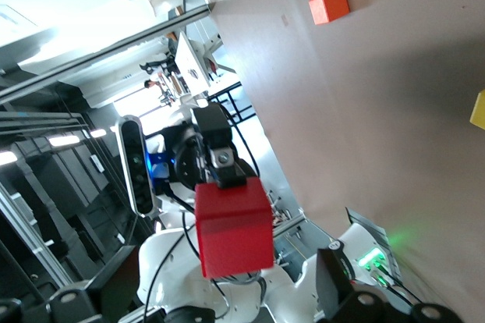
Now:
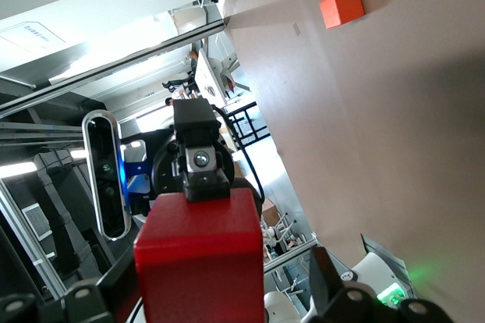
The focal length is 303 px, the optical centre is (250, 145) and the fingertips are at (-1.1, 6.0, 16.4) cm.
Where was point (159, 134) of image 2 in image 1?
[174, 130]
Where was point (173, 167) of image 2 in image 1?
[198, 161]
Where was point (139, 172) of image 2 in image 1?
[160, 161]
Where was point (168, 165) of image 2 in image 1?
[188, 156]
